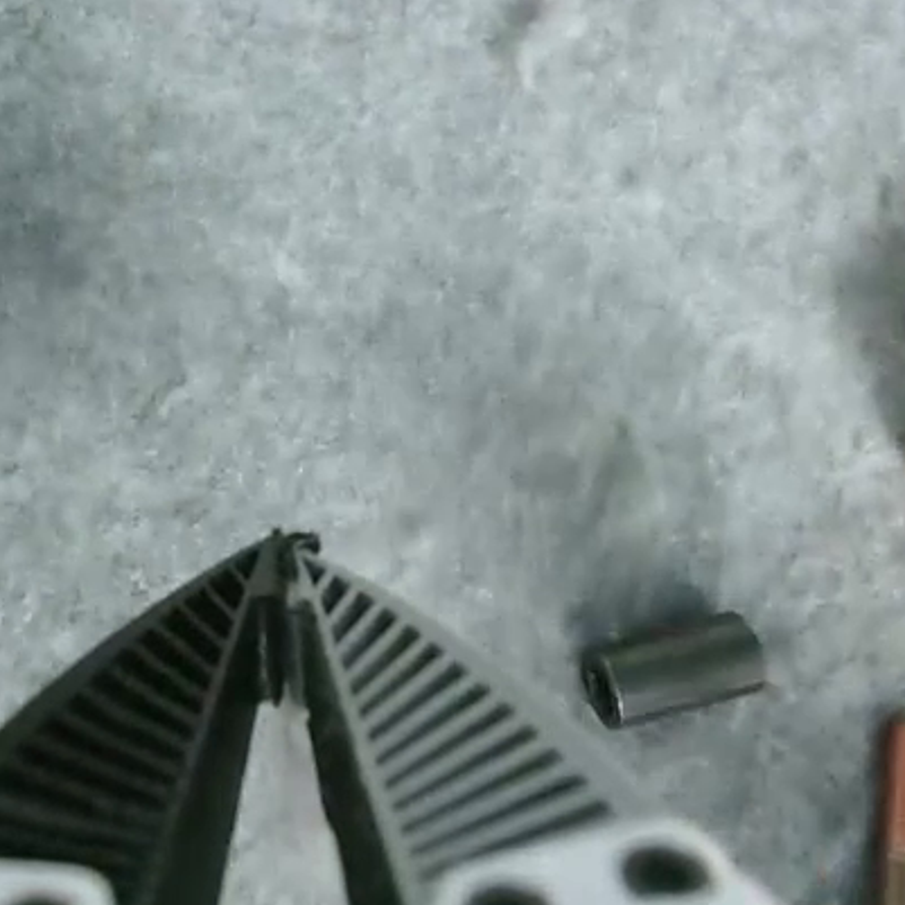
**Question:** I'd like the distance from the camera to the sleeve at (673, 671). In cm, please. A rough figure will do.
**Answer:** about 20 cm

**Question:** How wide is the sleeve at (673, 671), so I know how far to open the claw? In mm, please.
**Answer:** about 16 mm

